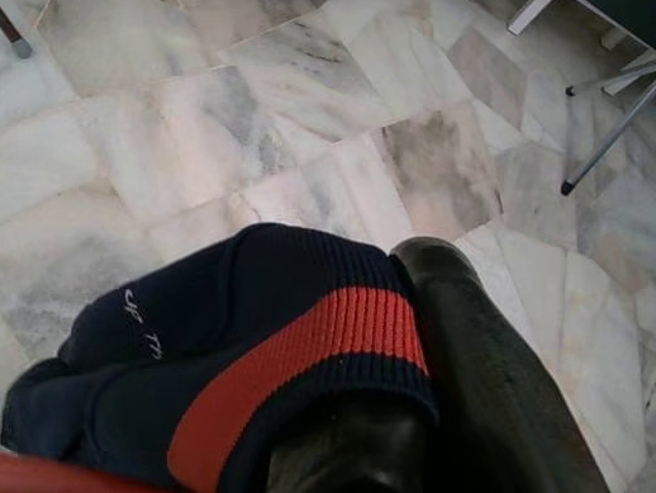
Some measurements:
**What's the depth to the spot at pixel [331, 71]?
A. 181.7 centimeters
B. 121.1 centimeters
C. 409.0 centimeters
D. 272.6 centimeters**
B.

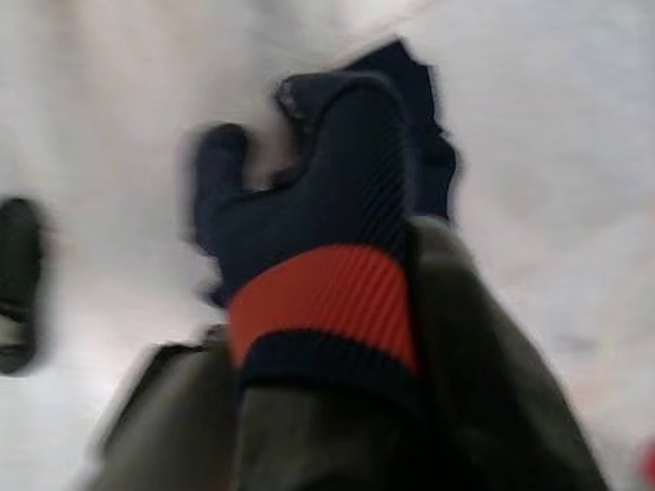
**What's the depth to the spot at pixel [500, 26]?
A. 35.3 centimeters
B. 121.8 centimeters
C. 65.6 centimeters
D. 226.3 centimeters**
C.

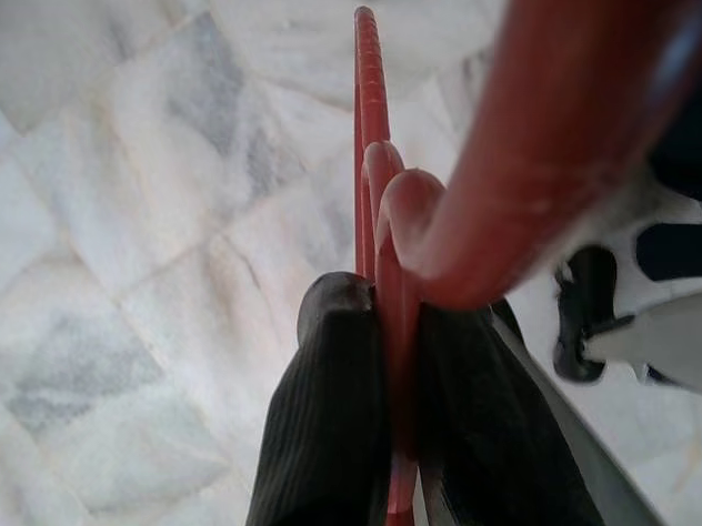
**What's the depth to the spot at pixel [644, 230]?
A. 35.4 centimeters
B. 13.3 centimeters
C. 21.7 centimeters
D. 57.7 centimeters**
D.

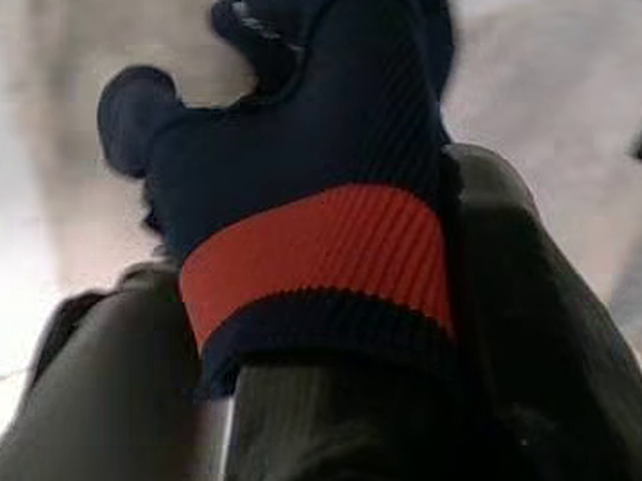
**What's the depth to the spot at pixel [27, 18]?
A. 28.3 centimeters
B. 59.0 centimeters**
B.

